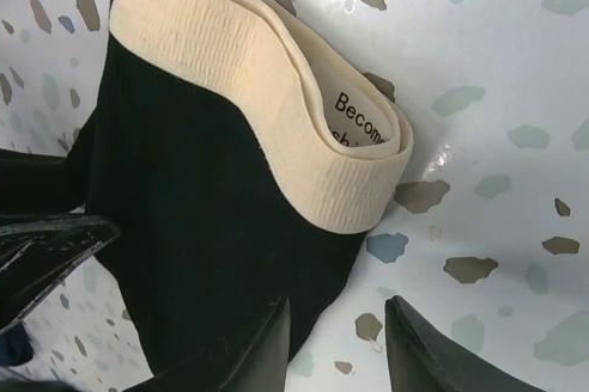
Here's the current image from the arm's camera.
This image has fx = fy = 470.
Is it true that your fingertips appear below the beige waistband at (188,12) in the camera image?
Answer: yes
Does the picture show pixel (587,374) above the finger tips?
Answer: no
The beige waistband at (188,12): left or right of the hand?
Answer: left
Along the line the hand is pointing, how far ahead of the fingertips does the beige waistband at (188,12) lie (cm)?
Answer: 7.4 cm
